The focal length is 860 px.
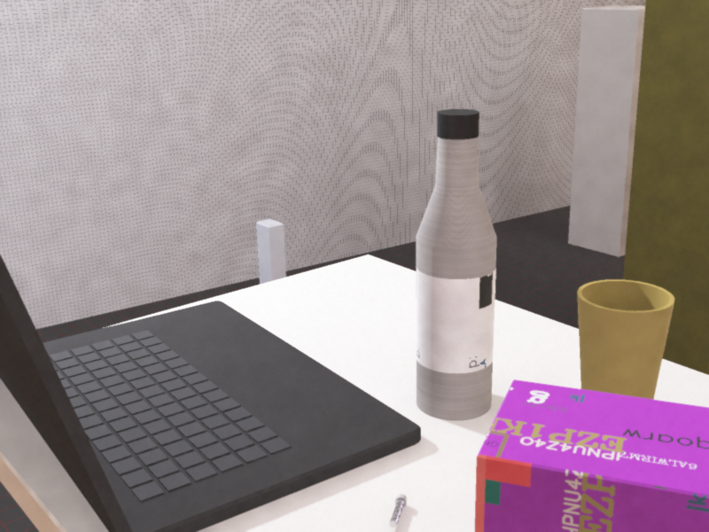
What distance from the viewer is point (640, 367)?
1.973ft

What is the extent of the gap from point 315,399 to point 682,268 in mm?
1615

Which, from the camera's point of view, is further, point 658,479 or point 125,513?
point 125,513

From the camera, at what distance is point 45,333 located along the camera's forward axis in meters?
2.67

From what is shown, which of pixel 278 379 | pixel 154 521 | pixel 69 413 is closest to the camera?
pixel 69 413

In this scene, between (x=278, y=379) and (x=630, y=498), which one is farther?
(x=278, y=379)

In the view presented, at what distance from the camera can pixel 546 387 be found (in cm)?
33.4

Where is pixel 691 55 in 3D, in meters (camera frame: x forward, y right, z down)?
(1.931, 0.754, -0.470)

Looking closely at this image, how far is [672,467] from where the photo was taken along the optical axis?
27.9 cm

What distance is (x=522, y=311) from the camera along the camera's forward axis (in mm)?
870

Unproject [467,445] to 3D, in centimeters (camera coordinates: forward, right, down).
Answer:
(62.8, 8.2, 13.0)

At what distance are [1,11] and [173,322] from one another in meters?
1.95

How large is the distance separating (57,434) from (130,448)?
8.3cm

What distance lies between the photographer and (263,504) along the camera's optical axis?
0.56m

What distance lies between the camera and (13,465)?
61.5 centimetres

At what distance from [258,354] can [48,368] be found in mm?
315

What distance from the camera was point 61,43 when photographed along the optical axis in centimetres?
253.6
